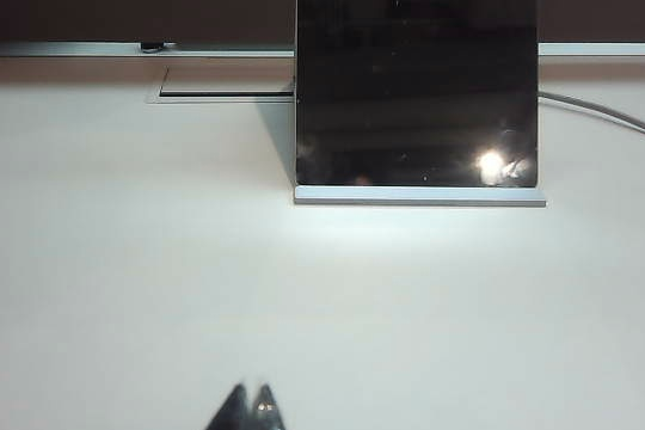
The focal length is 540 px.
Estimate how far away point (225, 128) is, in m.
0.538
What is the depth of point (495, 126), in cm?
44.6
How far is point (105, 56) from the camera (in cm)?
71.6
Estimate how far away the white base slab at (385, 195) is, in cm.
42.7
